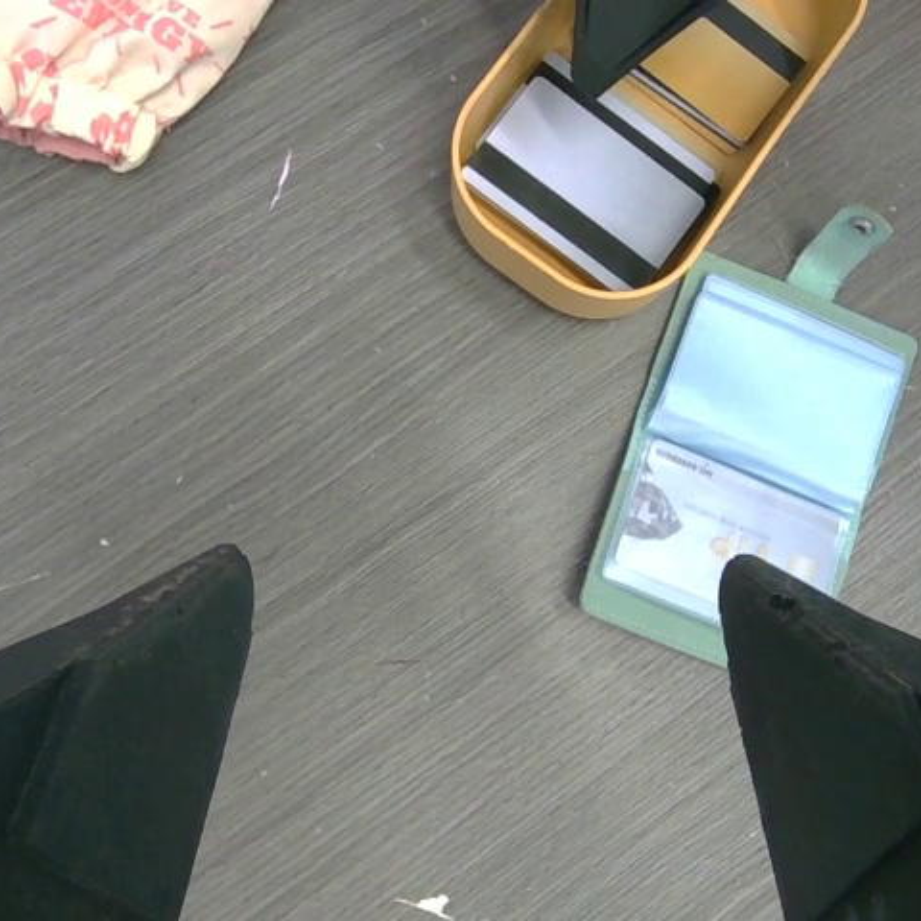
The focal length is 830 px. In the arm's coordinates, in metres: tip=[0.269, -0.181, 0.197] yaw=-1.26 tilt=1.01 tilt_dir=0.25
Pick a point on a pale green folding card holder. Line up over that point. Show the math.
Pale green folding card holder: at (833, 354)
Going straight down, the gripper lands at: (446, 571)
Offset right in the image ≈ 0.159 m
Offset up in the image ≈ 0.090 m
Image right, in the arm's axes = (cos(yaw), sin(yaw)) = (cos(-1.26), sin(-1.26)) = (0.306, -0.952)
Image up, in the arm's axes = (-sin(yaw), cos(yaw)) = (0.952, 0.306)
Move = offset right × image right + offset up × image up = 0.159 × (0.306, -0.952) + 0.090 × (0.952, 0.306) = (0.134, -0.124) m
Goal = tip + move = (0.269, -0.181) + (0.134, -0.124) = (0.403, -0.305) m
Distance to move = √(0.134² + (-0.124)²) = 0.183 m
Lined up before moving (within 0.02 m)? 0.183 ≥ 0.02, so no
